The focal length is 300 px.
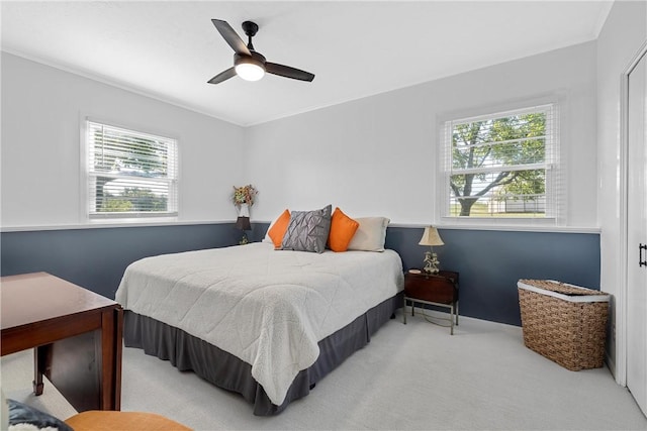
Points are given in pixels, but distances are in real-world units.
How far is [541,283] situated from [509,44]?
202 cm

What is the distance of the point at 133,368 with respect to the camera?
2.07 meters

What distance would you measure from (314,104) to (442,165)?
1829 millimetres

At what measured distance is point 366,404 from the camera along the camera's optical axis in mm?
1705

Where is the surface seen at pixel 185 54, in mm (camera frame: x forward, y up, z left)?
(2646, 1441, 1229)

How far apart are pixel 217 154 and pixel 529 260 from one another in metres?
4.05

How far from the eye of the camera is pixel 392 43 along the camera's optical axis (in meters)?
2.51

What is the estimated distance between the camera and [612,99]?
2.08 m

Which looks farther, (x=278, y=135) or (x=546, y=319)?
(x=278, y=135)

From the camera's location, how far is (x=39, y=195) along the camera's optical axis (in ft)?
9.07

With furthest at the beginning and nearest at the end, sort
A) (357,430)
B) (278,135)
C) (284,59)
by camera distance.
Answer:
(278,135)
(284,59)
(357,430)

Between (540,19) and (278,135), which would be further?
(278,135)

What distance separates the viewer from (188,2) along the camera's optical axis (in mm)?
2027

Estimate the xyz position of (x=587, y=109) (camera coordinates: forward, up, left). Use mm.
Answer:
(2463, 880, -2191)

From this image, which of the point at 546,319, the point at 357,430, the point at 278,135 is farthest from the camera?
the point at 278,135

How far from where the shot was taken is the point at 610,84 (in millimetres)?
2115

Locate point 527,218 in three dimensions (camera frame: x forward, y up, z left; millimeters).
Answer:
(2738, -28, -1877)

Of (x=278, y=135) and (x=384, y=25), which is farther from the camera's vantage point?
(x=278, y=135)

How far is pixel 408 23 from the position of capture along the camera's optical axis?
88.6 inches

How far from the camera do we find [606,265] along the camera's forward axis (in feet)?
7.34

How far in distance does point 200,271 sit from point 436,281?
2.01 m

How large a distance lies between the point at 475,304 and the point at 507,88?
2092 millimetres

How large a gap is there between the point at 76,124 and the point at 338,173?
2834 mm
